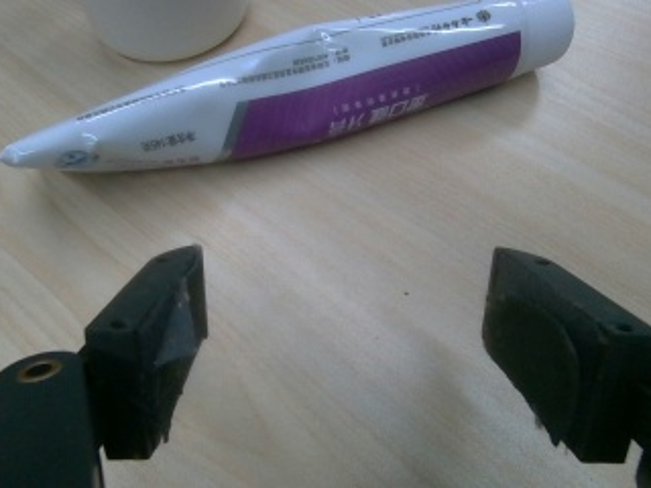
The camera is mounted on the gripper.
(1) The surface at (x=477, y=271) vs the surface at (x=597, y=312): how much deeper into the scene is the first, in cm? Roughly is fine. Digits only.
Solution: 7
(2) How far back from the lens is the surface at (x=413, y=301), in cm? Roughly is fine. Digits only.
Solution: 13
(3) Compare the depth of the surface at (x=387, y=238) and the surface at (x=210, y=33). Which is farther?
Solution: surface at (x=210, y=33)
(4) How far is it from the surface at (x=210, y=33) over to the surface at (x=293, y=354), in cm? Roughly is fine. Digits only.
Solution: 13
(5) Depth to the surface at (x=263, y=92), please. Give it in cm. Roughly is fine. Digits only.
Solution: 14
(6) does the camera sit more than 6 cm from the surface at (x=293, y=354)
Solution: Yes.
